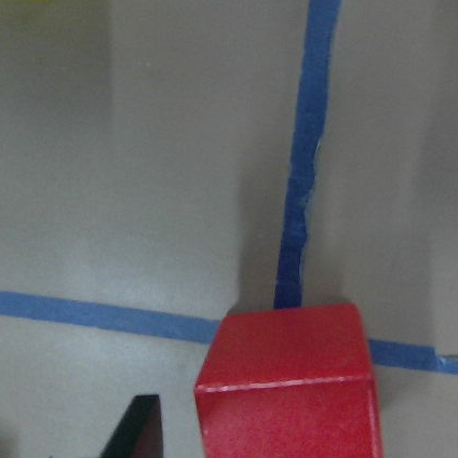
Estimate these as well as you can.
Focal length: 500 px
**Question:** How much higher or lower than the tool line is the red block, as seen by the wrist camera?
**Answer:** up by 1.5 cm

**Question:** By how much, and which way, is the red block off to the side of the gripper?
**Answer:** left by 0.8 cm

